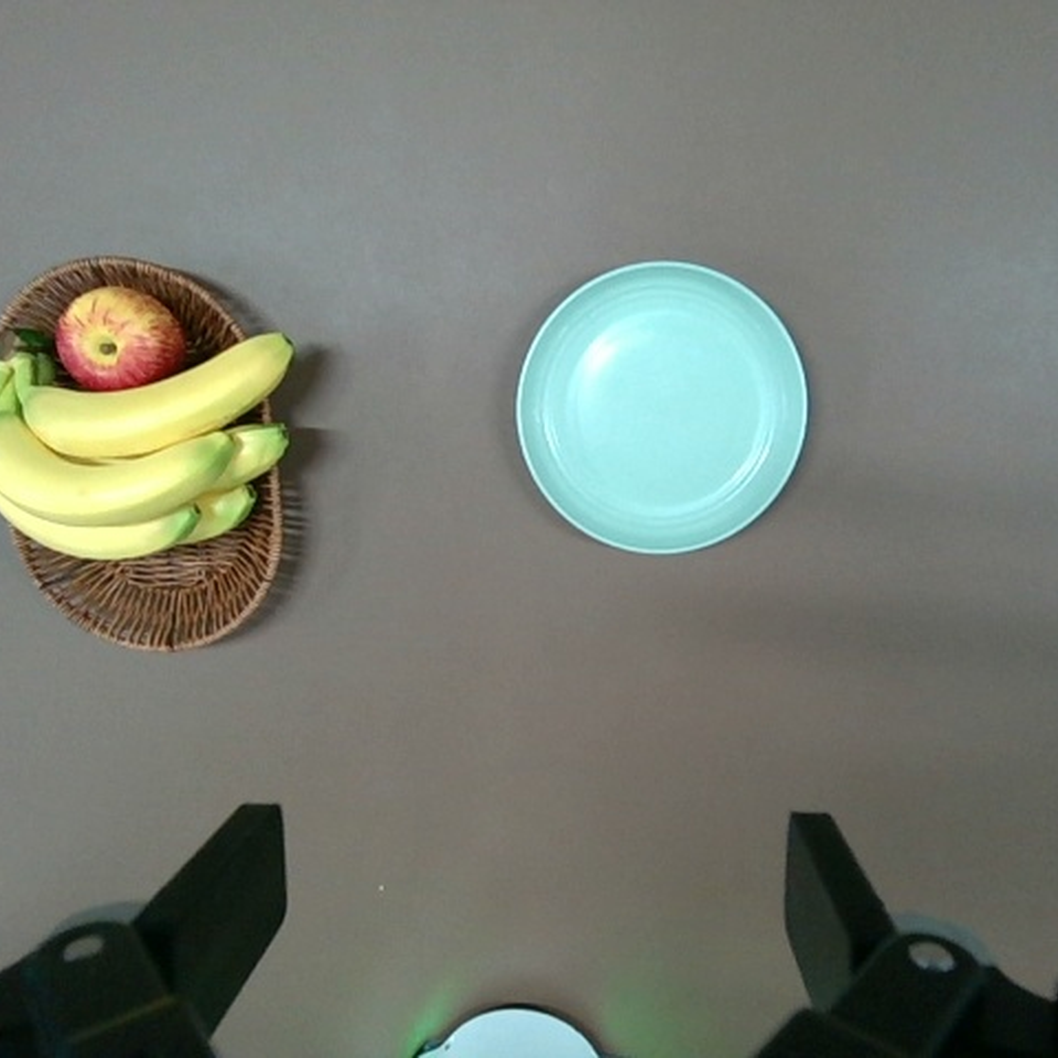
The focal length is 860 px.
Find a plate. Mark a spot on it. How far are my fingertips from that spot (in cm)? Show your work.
Where the fingertips would meet: at (537, 861), depth ≈ 16.4 cm
Plate: at (660, 397), depth ≈ 60.5 cm
Ahead = object depth − fingertip depth = 60.5 − 16.4 = 44.1 cm
Right of the fingertips ≈ 5.9 cm
Down from the fingertips ≈ -16.2 cm
Distance = √(ahead² + right² + down²) = √(44.1² + 5.9² + (-16.2)²) = 47.4 cm
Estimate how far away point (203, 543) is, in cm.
63.9
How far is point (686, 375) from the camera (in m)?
0.60
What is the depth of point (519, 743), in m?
0.67
